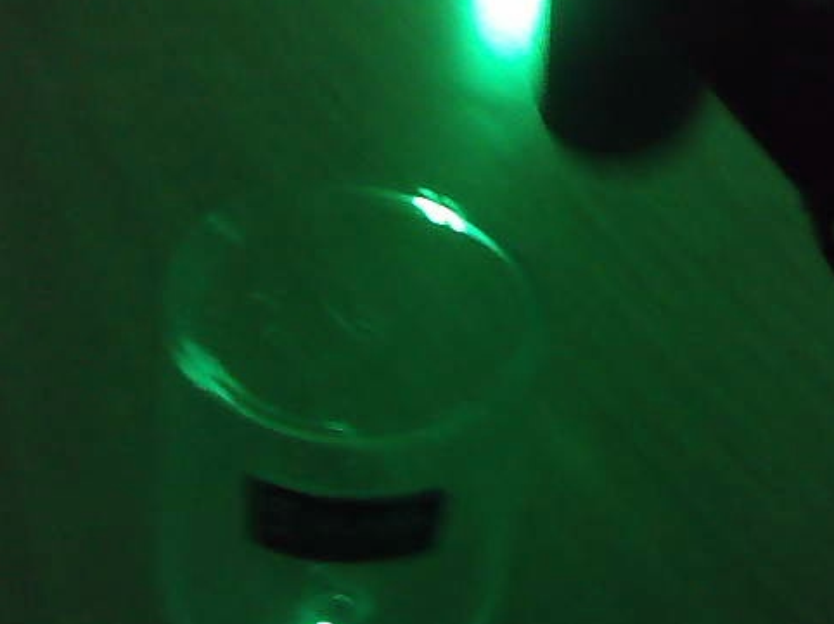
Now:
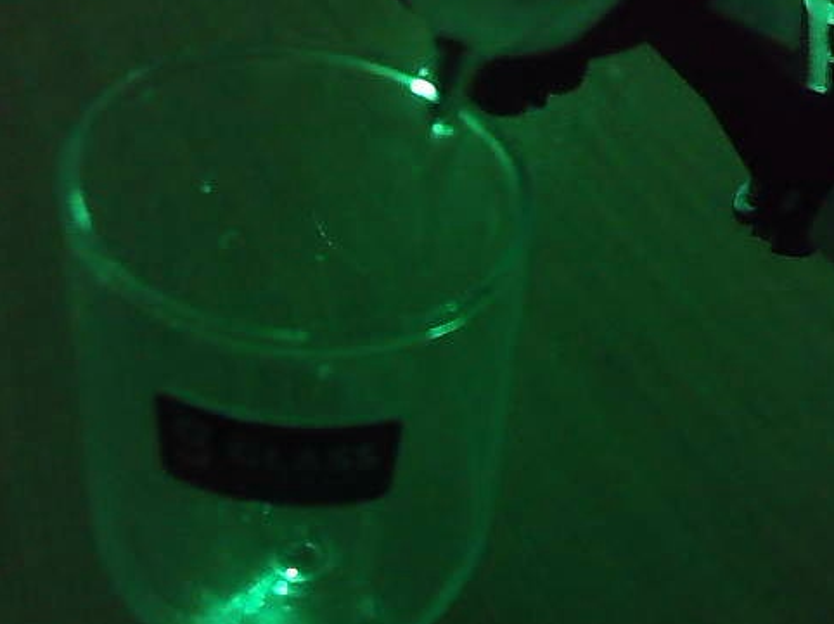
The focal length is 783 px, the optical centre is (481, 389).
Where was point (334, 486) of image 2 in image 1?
[380, 544]
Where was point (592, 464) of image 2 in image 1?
[594, 519]
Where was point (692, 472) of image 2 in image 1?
[689, 526]
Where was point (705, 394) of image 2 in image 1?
[699, 452]
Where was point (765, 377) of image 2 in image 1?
[755, 434]
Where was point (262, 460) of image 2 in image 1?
[325, 524]
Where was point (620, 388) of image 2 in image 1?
[619, 446]
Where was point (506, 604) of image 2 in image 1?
out of view
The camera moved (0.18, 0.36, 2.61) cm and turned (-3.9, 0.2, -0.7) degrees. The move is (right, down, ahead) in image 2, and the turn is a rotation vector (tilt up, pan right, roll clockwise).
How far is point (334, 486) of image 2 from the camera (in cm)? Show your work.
Match in image 1: (380, 544)
Lens distortion: small
Corrected for the turn = (380, 544) rotated by (3.9, -0.2, 0.7) degrees = (377, 488)
Disparity in x = 377 - 334 = 43 px
Pixels from centre = 377 - 481 = -104 px
Depth = (focal length * move right - pixels from centre * move ahead) / disparity = (783 * 0.18 - (-104) * 2.61) / 43 = (140.94 - (-271.44)) / 43 = 412.38 / 43 = 9.6 cm
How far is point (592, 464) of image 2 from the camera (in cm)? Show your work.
Match in image 1: (594, 519)
Lens distortion: small
Corrected for the turn = (594, 519) rotated by (3.9, -0.2, 0.7) degrees = (589, 466)
Disparity in x = 589 - 592 = -3 px, too small to triangulate
Estimated depth ≈ 34.6 cm
